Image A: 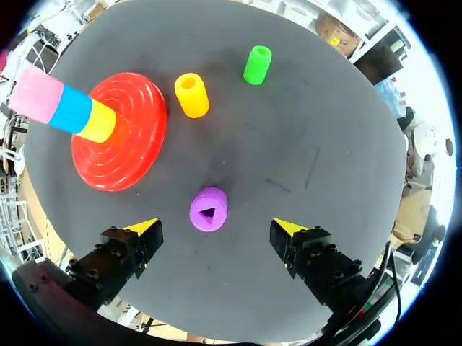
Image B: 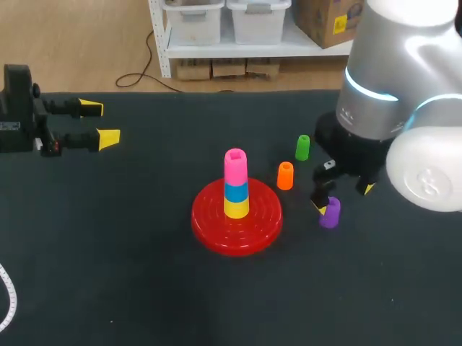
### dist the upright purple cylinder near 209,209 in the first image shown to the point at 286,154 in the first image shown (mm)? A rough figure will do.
around 115 millimeters

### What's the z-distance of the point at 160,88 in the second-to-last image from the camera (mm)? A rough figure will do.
around 177 millimeters

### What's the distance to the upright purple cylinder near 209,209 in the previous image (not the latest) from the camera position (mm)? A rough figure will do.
around 127 millimeters

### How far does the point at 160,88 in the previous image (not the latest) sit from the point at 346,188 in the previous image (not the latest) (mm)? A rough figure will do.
around 310 millimeters

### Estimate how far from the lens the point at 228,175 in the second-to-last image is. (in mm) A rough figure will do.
around 175 millimeters

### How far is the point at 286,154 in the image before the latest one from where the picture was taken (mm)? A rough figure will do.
around 175 millimeters

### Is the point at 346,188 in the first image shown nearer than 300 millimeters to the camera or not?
yes

